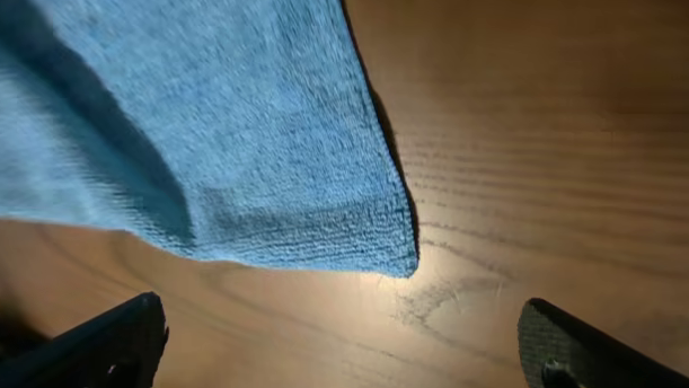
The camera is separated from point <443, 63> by 0.141m.
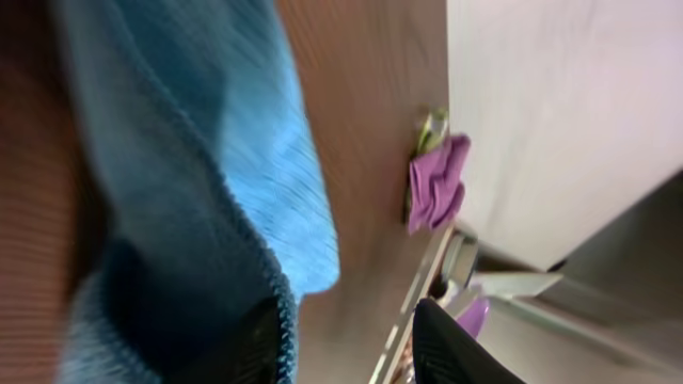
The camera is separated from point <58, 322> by 0.139m.
